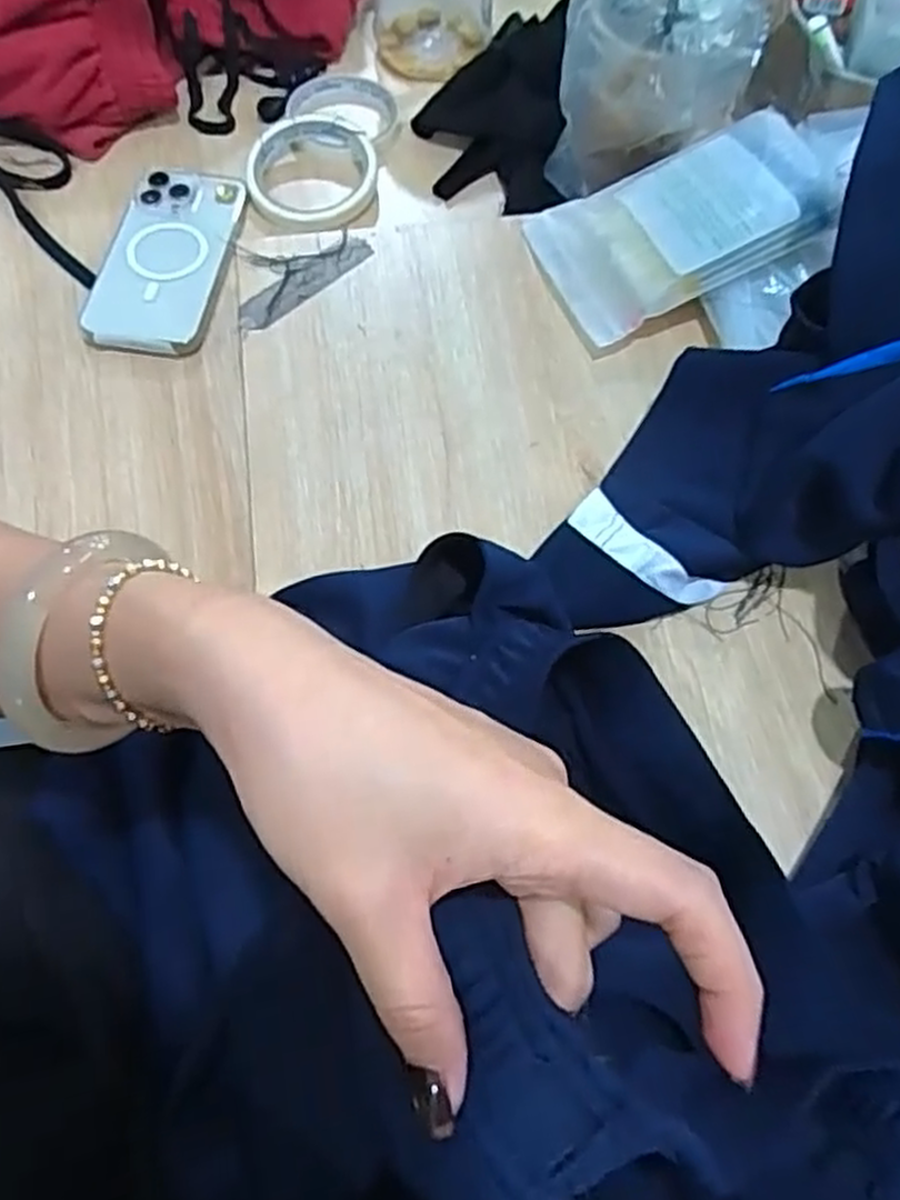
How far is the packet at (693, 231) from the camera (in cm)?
50.9
